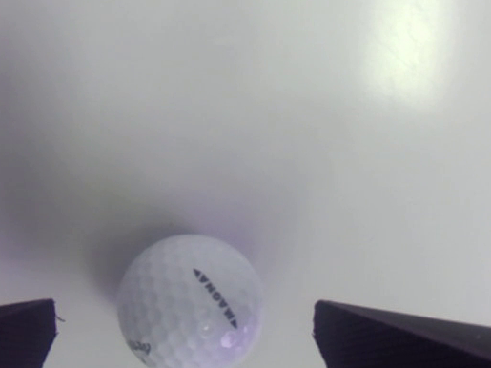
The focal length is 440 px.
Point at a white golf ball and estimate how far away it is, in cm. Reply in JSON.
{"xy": [192, 285], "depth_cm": 10.7}
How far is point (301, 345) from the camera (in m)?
0.16
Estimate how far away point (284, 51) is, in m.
0.12
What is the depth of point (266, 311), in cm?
15.0
